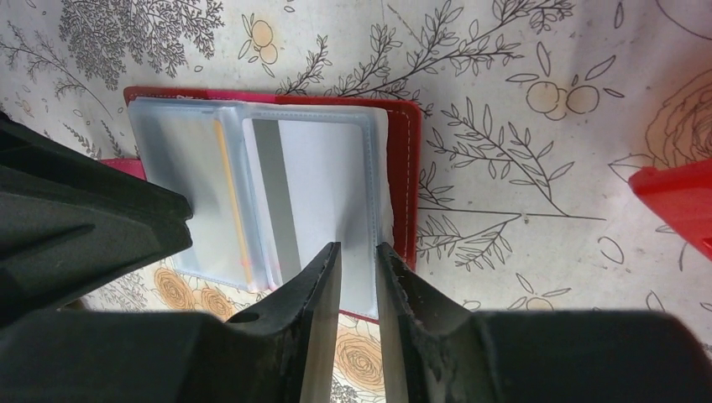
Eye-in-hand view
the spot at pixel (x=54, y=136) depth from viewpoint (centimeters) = 24.2
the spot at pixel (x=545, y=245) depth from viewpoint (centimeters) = 12.5
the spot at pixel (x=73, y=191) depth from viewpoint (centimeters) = 13.2
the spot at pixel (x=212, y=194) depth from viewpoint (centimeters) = 17.4
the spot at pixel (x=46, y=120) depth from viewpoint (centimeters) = 23.9
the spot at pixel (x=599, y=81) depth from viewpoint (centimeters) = 10.1
